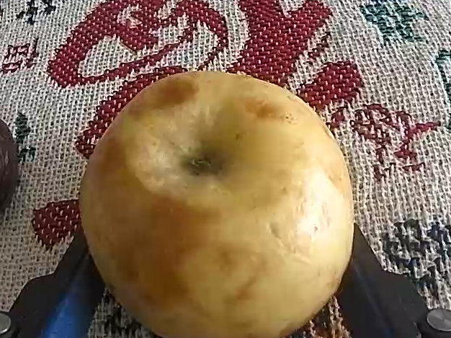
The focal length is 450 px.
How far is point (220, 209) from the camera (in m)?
0.08
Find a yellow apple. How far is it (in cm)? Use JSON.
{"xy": [216, 211], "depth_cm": 8.0}
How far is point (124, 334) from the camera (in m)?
0.12
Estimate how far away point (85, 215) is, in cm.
9.3
